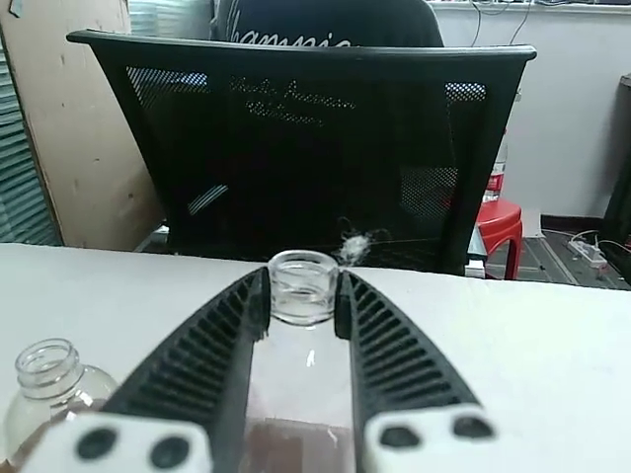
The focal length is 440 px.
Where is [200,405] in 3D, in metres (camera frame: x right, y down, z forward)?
(-0.022, 0.033, 0.088)

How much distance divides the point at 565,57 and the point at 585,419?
1928 mm

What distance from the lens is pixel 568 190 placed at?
2049mm

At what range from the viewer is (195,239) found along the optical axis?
70.9cm

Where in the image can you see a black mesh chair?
[296, 147]

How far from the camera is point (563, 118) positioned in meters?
1.912

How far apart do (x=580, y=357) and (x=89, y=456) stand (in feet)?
1.258

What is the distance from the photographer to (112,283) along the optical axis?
1.561ft

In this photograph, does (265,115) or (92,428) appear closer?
(92,428)

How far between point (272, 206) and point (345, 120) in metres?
0.179

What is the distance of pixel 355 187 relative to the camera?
1.983 ft

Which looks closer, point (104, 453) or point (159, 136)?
point (104, 453)

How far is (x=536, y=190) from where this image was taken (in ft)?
6.776

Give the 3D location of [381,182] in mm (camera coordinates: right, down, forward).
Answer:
(88, -72, 591)

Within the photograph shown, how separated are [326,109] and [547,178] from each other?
1.844m

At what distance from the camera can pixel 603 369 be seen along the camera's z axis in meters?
0.342

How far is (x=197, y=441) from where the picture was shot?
7.5cm

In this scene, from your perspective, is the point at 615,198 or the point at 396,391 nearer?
the point at 396,391
